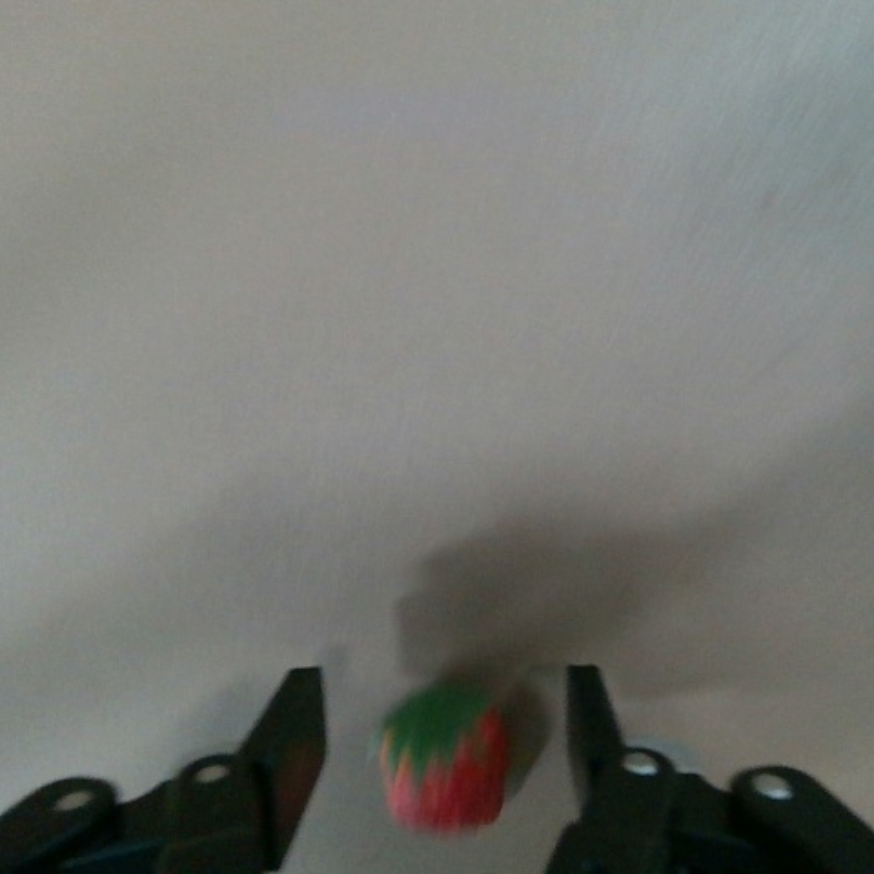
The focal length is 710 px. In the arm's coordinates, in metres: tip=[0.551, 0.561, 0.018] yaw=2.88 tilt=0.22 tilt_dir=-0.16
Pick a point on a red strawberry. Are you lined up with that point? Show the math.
Red strawberry: pixel (443, 738)
Going straight down, the gripper lands at: (444, 696)
Offset right in the picture ≈ 0.003 m
Offset up in the picture ≈ -0.003 m
Picture right, in the arm's axes = (cos(yaw), sin(yaw)) = (cos(2.88), sin(2.88)) = (-0.966, 0.259)
Picture up, in the arm's axes = (-sin(yaw), cos(yaw)) = (-0.259, -0.966)
Move = offset right * picture right + offset up * picture up = 0.003 * (-0.966, 0.259) + (-0.003) * (-0.259, -0.966) = (-0.002, 0.004) m
Goal = tip + move = (0.551, 0.561) + (-0.002, 0.004) = (0.549, 0.565) m
Length of the move = sqrt((-0.002)^2 + 0.004^2) = 0.004 m
Lined up (within 0.02 m)? 0.004 < 0.02, so yes
